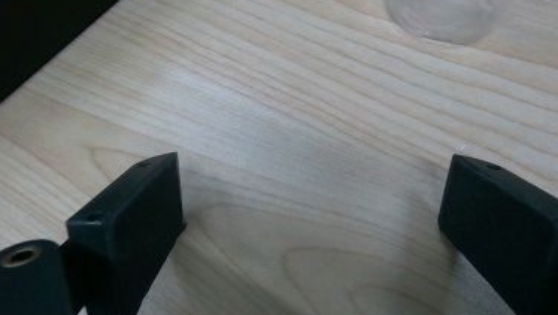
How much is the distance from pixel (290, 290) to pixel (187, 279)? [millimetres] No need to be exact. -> 30 mm
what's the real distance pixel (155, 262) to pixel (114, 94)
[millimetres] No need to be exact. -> 78 mm
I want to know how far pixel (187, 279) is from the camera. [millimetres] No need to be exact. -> 93 mm
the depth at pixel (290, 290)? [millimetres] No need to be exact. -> 91 mm
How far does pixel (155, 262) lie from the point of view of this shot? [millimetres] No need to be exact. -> 74 mm
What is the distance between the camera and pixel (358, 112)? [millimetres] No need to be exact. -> 119 mm
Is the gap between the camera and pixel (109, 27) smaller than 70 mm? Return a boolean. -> False
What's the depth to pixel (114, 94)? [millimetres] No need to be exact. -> 124 mm
